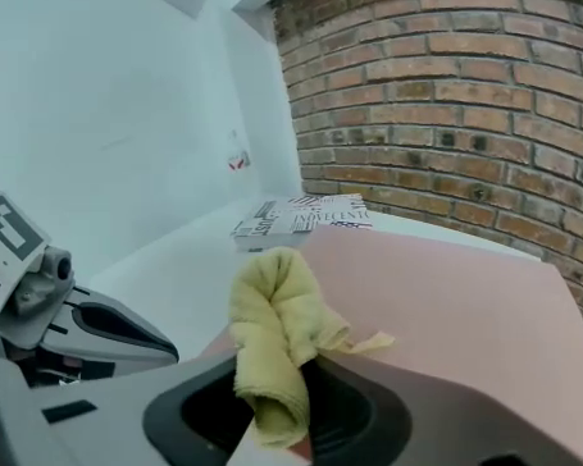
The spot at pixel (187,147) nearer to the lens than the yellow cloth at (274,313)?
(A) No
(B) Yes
A
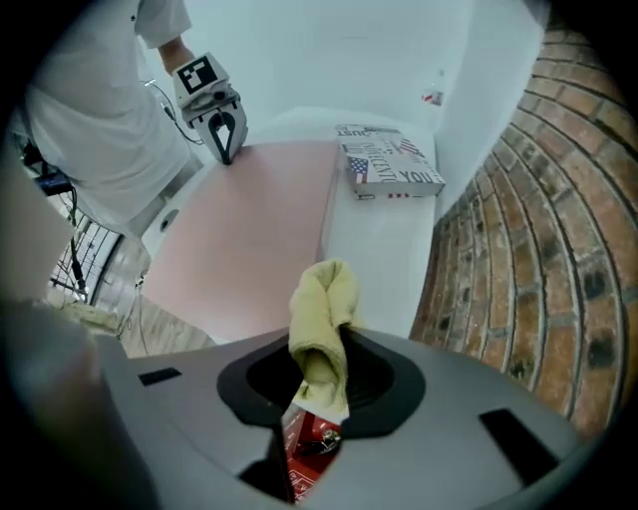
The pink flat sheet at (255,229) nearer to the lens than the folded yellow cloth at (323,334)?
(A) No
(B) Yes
A
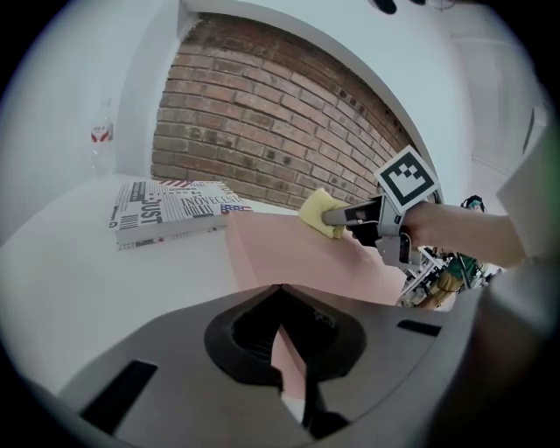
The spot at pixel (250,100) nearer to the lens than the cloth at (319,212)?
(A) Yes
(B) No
B
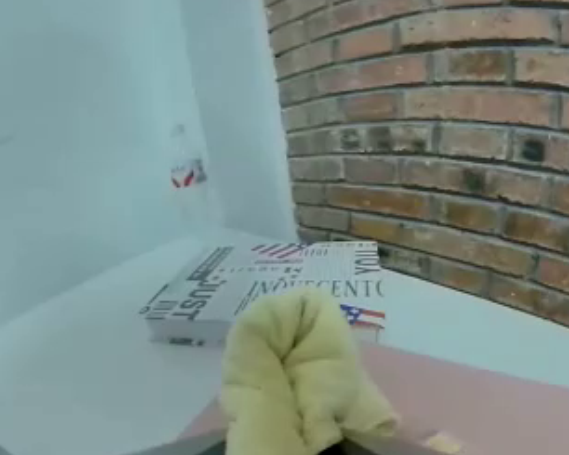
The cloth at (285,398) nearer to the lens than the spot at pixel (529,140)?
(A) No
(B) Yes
B
